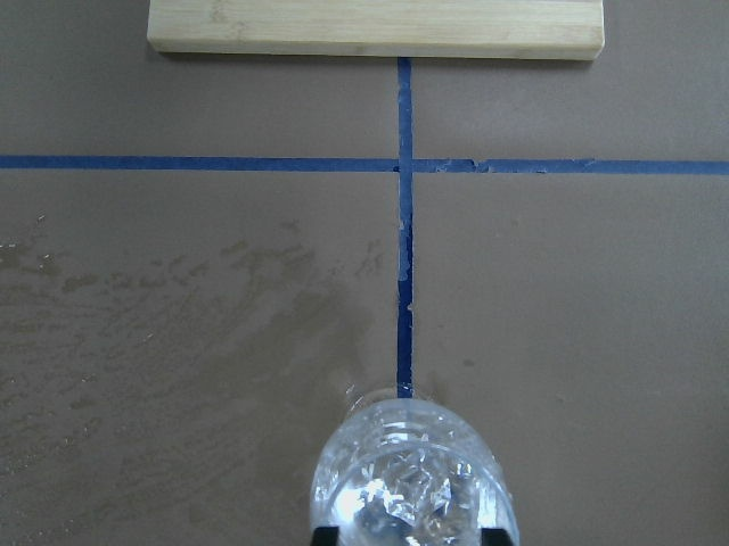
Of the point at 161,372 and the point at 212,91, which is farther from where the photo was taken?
the point at 212,91

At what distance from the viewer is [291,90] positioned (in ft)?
1.281

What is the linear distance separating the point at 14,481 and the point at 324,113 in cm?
33.4

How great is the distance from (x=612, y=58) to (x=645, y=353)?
0.218 meters

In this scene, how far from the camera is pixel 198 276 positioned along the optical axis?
373 millimetres

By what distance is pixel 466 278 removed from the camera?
37.1cm

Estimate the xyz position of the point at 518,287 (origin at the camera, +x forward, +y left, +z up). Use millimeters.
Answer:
(370, -107, -11)

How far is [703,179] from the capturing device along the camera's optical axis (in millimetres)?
379

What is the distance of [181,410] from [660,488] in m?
0.327

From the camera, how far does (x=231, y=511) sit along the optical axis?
1.153 ft

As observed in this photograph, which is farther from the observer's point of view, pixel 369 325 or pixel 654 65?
pixel 654 65

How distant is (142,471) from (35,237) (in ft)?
0.602

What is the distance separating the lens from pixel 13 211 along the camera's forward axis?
38.1cm

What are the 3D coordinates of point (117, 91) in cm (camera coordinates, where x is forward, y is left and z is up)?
(39.2, 18.5, 13.4)

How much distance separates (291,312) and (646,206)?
0.867 feet

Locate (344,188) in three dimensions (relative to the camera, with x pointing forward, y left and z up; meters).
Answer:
(0.380, 0.015, 0.060)

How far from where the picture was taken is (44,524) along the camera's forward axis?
35.1cm

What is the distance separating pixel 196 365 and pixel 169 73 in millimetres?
218

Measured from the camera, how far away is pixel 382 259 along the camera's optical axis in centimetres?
37.3

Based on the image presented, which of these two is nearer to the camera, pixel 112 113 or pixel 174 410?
pixel 174 410

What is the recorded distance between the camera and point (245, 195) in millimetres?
380
